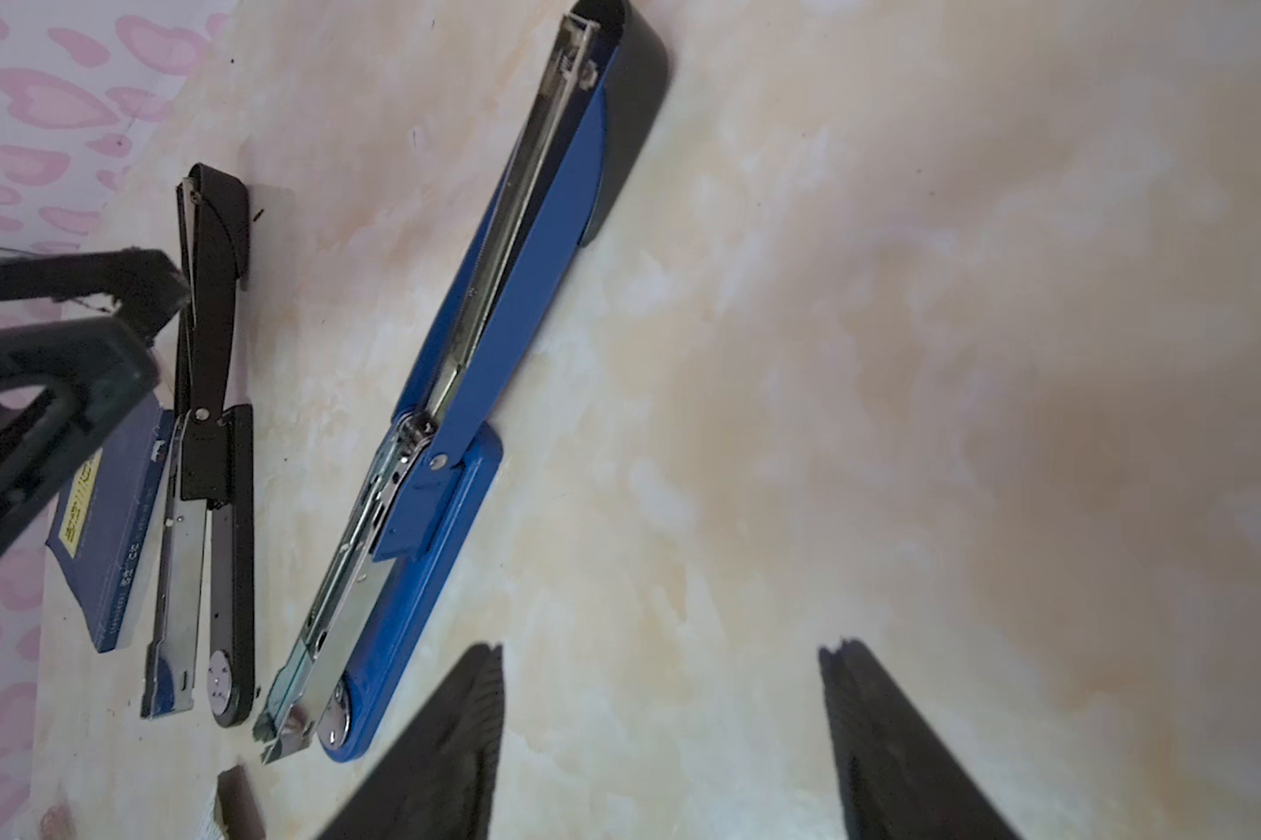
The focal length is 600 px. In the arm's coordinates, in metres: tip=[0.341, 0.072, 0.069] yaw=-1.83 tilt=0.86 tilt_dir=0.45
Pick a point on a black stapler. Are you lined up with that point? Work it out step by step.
Black stapler: pixel (208, 402)
Spot straight below the gripper: (808, 593)
Gap right in the image ~ -0.330 m
Gap up in the image ~ 0.052 m
Image right, in the arm's axes = (cos(yaw), sin(yaw)) = (cos(-1.83), sin(-1.83)) = (-0.256, -0.967)
Image up, in the arm's axes = (-sin(yaw), cos(yaw)) = (0.967, -0.256)
Move = gap right * image right + gap up * image up = -0.330 * (-0.256, -0.967) + 0.052 * (0.967, -0.256) = (0.135, 0.306) m
New position = tip + move = (0.341, 0.072) + (0.135, 0.306) = (0.476, 0.378) m
Length of the move = sqrt(0.135**2 + 0.306**2) = 0.334 m
Lined up (within 0.02 m)? 0.334 >= 0.02, so no
